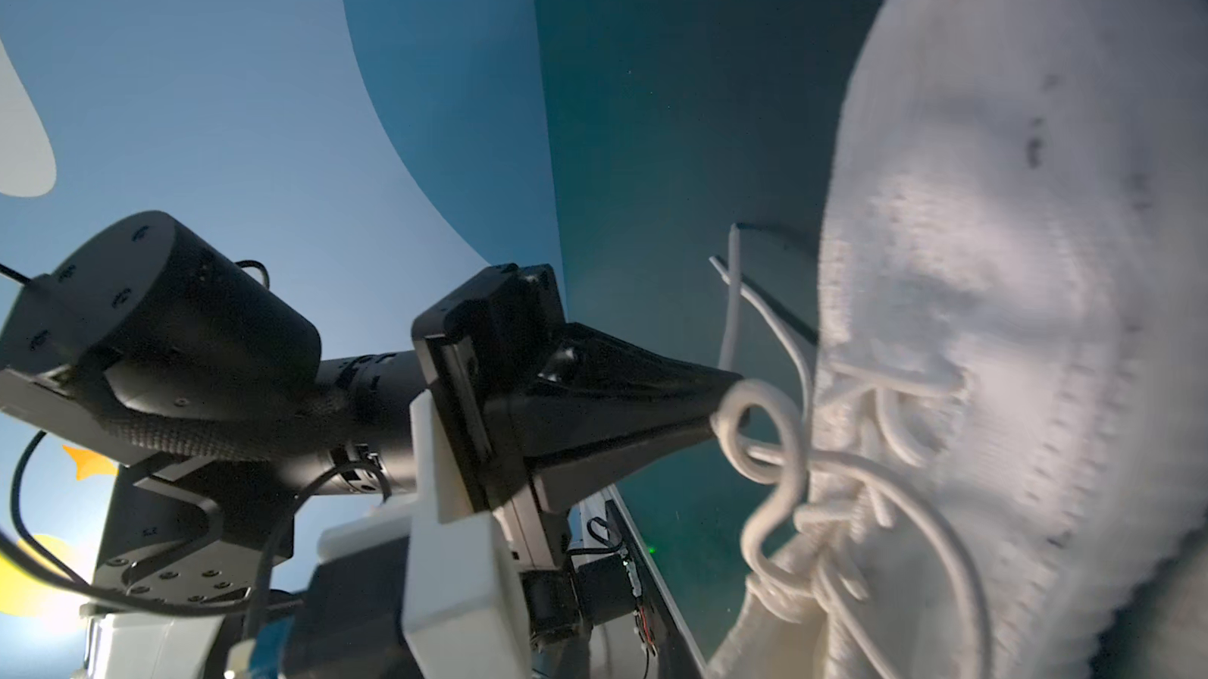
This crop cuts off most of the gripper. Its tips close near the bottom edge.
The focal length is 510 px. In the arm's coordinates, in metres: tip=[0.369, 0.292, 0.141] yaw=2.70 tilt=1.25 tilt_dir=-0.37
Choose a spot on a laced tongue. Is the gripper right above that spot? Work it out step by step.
Laced tongue: pixel (799, 583)
Going straight down, the gripper lands at: (999, 522)
Offset right in the picture: about -0.022 m
Offset up in the picture: about -0.035 m
Picture right, in the arm's axes = (cos(yaw), sin(yaw)) = (cos(2.70), sin(2.70)) = (-0.904, 0.427)
Picture up, in the arm's axes = (-sin(yaw), cos(yaw)) = (-0.427, -0.904)
Move = offset right * picture right + offset up * picture up = -0.022 * (-0.904, 0.427) + (-0.035) * (-0.427, -0.904) = (0.035, 0.022) m
New position = tip + move = (0.369, 0.292) + (0.035, 0.022) = (0.404, 0.314) m
Length of the move = sqrt(0.035^2 + 0.022^2) = 0.041 m
Lined up (within 0.02 m)? 0.041 >= 0.02, so no
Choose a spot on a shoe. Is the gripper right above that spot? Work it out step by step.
Shoe: pixel (1057, 276)
Going straight down, the gripper lands at: (999, 522)
Offset right in the picture: about -0.008 m (as if seen from straight overhead; perspective puts the point's pixel right of the landing spot)
Offset up in the picture: about 0.055 m
Picture right, in the arm's axes = (cos(yaw), sin(yaw)) = (cos(2.70), sin(2.70)) = (-0.904, 0.427)
Picture up, in the arm's axes = (-sin(yaw), cos(yaw)) = (-0.427, -0.904)
Move = offset right * picture right + offset up * picture up = -0.008 * (-0.904, 0.427) + 0.055 * (-0.427, -0.904) = (-0.016, -0.053) m
New position = tip + move = (0.369, 0.292) + (-0.016, -0.053) = (0.353, 0.239) m
Length of the move = sqrt((-0.016)^2 + (-0.053)^2) = 0.055 m
Lined up (within 0.02 m)? 0.055 >= 0.02, so no
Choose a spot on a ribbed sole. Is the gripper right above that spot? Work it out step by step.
Ribbed sole: pixel (1203, 374)
Going straight down, the gripper lands at: (999, 522)
Offset right in the picture: about 0.013 m
Offset up in the picture: about 0.043 m
Picture right, in the arm's axes = (cos(yaw), sin(yaw)) = (cos(2.70), sin(2.70)) = (-0.904, 0.427)
Picture up, in the arm's axes = (-sin(yaw), cos(yaw)) = (-0.427, -0.904)
Move = offset right * picture right + offset up * picture up = 0.013 * (-0.904, 0.427) + 0.043 * (-0.427, -0.904) = (-0.030, -0.033) m
New position = tip + move = (0.369, 0.292) + (-0.030, -0.033) = (0.339, 0.259) m
Length of the move = sqrt((-0.030)^2 + (-0.033)^2) = 0.045 m
Lined up (within 0.02 m)? 0.045 >= 0.02, so no
